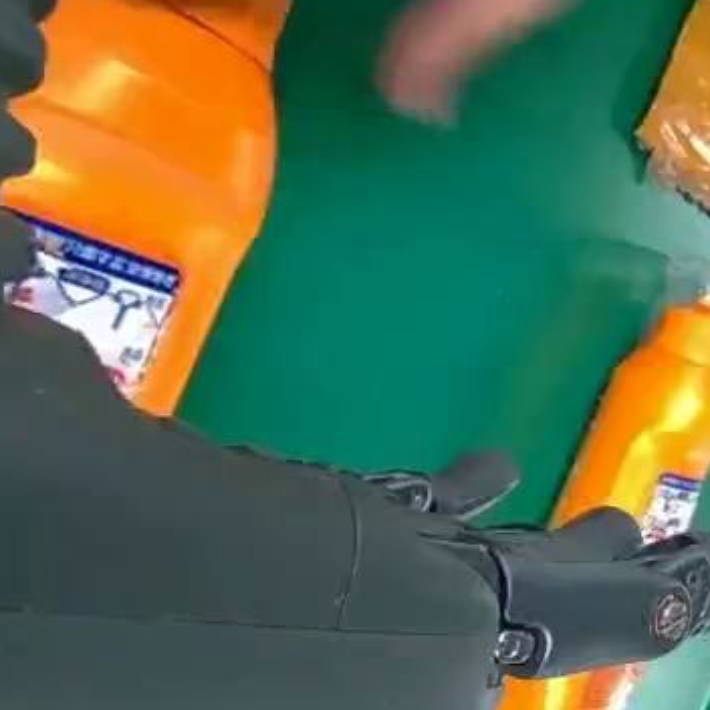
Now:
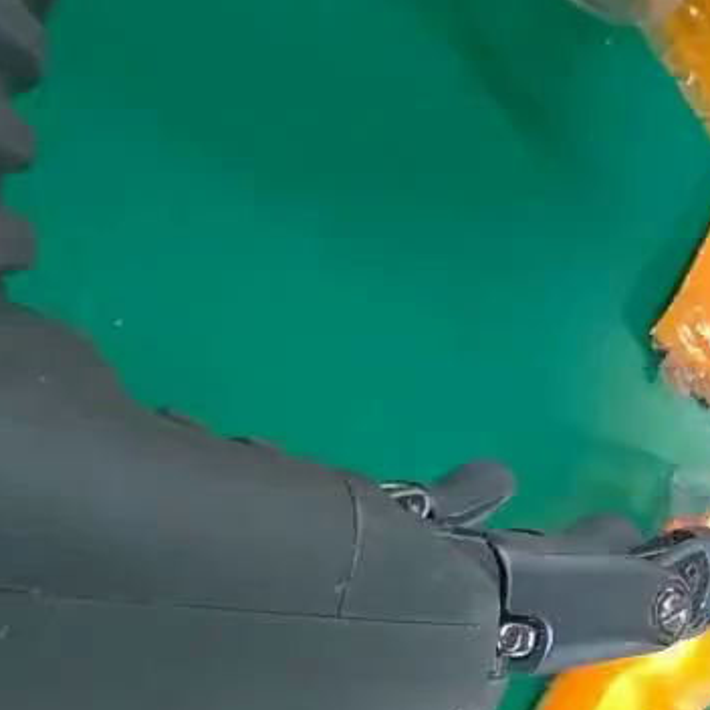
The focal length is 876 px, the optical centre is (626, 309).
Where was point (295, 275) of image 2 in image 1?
[321, 100]
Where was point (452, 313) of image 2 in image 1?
[460, 127]
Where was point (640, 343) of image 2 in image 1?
[628, 145]
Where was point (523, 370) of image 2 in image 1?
[526, 176]
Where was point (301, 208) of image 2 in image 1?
[318, 36]
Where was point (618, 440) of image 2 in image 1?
[615, 237]
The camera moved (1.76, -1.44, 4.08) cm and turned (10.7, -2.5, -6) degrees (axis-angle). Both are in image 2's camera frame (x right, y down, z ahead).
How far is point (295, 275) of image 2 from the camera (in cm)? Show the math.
Same point in image 1: (321, 100)
Lens distortion: small
With the camera's turn undone = (321, 100) rotated by (-10.7, 2.5, 6) degrees = (385, 242)
Parallax in x = 385 - 295 = 90 px
Pixels from centre = 385 - 626 = -241 px
Depth = (focal length * move right - pixels from centre * move ahead) / parallax = (876 * 1.76 - (-241) * 4.08) / 90 = (1541.76 - (-983.28)) / 90 = 2525.04 / 90 = 28.1 cm
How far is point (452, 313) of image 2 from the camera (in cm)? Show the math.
Same point in image 1: (460, 127)
Lens distortion: small
With the camera's turn undone = (460, 127) rotated by (-10.7, 2.5, 6) degrees = (513, 280)
Parallax in x = 513 - 452 = 61 px
Pixels from centre = 513 - 626 = -113 px
Depth = (focal length * move right - pixels from centre * move ahead) / parallax = (876 * 1.76 - (-113) * 4.08) / 61 = (1541.76 - (-461.04)) / 61 = 2002.8 / 61 = 32.8 cm
